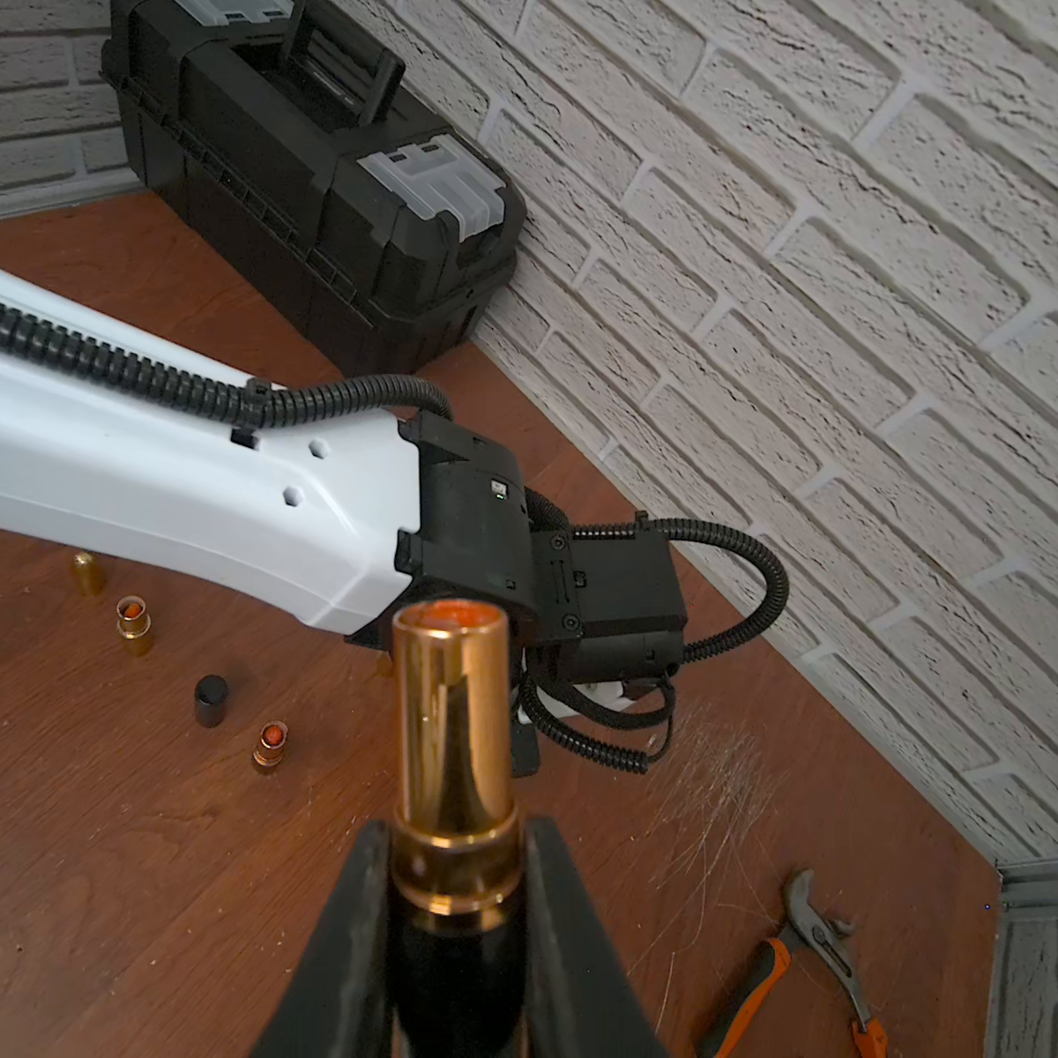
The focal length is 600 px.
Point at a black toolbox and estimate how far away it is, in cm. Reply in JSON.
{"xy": [334, 189], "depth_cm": 49.6}
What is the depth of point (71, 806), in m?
0.365
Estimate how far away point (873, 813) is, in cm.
57.1
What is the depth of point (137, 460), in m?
0.154
